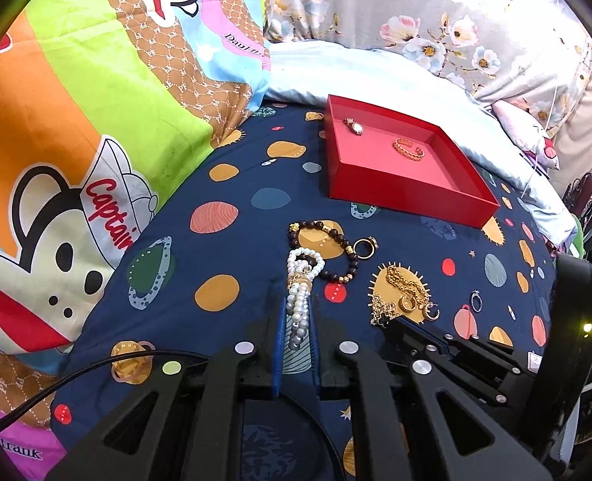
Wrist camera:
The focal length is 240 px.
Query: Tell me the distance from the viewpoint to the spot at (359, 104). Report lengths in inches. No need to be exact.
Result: 15 inches
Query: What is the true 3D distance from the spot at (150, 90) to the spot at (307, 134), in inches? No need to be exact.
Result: 9 inches
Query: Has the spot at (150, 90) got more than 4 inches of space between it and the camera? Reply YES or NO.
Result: YES
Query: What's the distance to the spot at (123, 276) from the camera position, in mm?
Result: 168 millimetres
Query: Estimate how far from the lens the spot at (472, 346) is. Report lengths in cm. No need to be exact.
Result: 12 centimetres
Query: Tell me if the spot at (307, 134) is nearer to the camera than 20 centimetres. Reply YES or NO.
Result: NO
